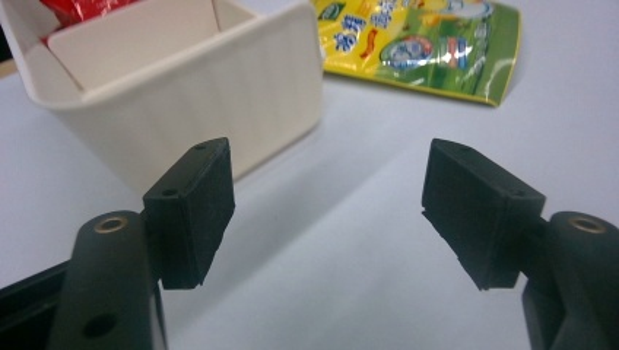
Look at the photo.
- depth to pixel (15, 241): 18.9 centimeters
- pixel (95, 105) depth estimate: 11.7 centimeters
- depth order pixel (467, 64) vs pixel (264, 99) - farther: pixel (467, 64)
